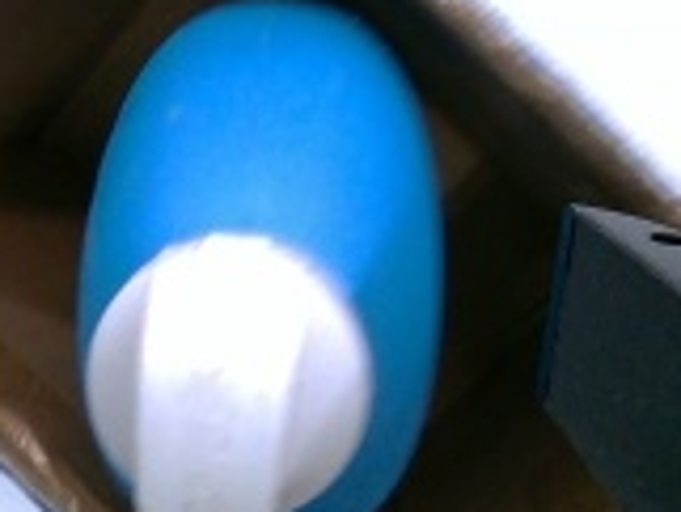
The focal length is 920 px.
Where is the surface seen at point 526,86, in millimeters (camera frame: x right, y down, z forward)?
(24, -23, 130)

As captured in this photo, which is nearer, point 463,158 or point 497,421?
point 497,421

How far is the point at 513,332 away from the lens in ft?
0.986

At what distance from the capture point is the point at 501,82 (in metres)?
0.138

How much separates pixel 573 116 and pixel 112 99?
0.627 ft

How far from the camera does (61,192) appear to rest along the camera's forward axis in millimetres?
261

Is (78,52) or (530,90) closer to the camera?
(530,90)

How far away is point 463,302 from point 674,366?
0.211m

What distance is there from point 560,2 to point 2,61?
0.169 metres

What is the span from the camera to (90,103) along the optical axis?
28.6cm

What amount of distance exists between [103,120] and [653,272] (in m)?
0.226

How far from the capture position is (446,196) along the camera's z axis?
0.967ft

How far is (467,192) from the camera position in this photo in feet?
0.965

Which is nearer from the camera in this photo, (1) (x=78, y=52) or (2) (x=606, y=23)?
(1) (x=78, y=52)

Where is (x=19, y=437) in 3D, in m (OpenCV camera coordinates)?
(-0.050, 0.028, 0.137)

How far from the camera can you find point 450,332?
30.3cm

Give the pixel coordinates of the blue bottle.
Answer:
(260, 315)

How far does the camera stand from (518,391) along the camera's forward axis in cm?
27.7
